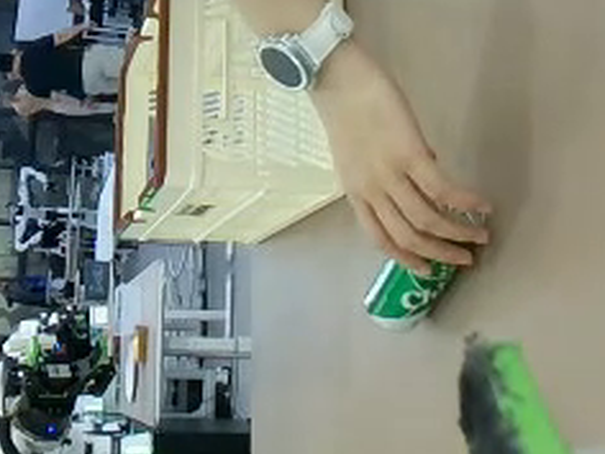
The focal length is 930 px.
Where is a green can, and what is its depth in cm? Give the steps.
Position in the image: (398, 301)
Edges: (380, 270), (431, 305)
Size in the image = √((431 − 380)² + (305 − 270)²) = 62 px
Real size ≈ 5.0 cm
Depth = focal length × real size / size in the image = 930 × 5.0 / 62 = 75.0 cm
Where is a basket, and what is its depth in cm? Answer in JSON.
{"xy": [221, 150], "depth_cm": 94.6}
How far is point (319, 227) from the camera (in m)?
1.066
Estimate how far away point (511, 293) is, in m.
0.631
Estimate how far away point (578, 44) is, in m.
0.571
